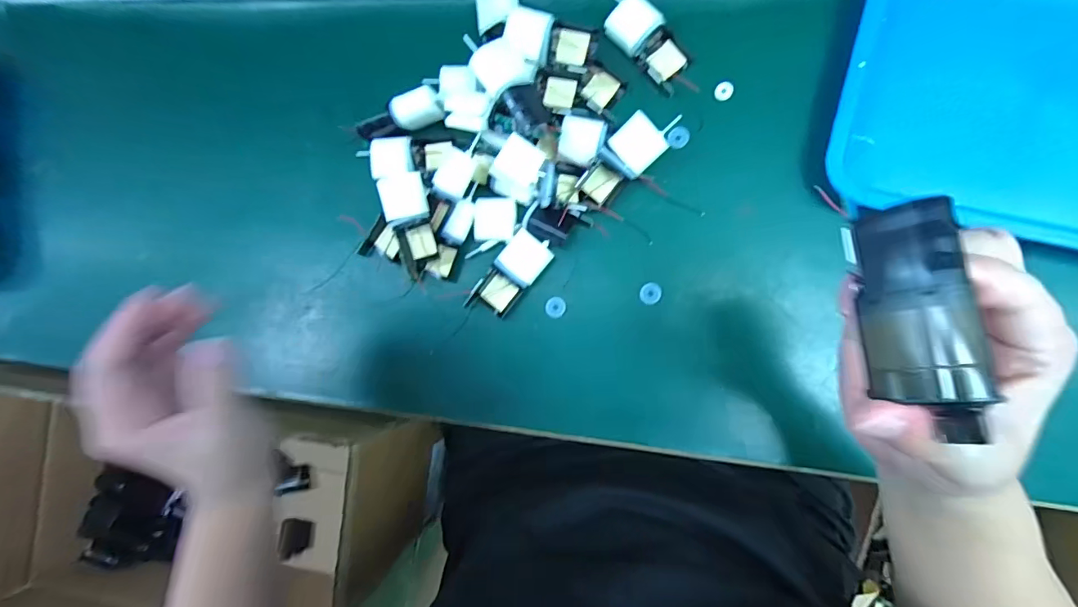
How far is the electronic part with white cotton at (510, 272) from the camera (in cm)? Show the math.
Opposite edges: (526, 228), (466, 304)
True size ~ 8.4 cm
Size in pixels = sqrt((526 - 466)**2 + (304 - 228)**2) = 97 px
Focal length ~ 460 px
Distance from the camera = focal length * true size / size in pixels = 460 * 8.4 / 97 = 39.8 cm
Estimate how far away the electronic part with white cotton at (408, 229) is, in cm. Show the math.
Opposite edges: (391, 175), (418, 280)
True size ~ 9.2 cm
Size in pixels = sqrt((418 - 391)**2 + (280 - 175)**2) = 108 px
Distance from the camera = focal length * true size / size in pixels = 460 * 9.2 / 108 = 39.2 cm
